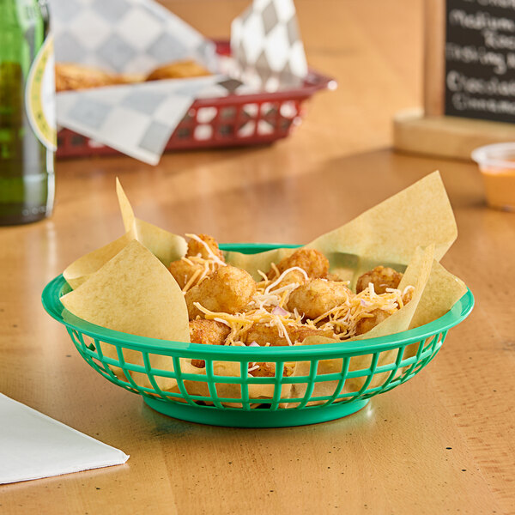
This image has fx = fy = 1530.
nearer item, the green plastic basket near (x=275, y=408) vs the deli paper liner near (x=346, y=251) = The green plastic basket.
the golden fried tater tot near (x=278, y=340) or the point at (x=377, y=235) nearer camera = The golden fried tater tot near (x=278, y=340).
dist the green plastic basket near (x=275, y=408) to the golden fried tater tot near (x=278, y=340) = 1.3 inches.
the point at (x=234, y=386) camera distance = 28.5 inches.
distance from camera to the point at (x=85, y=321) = 28.5 inches.
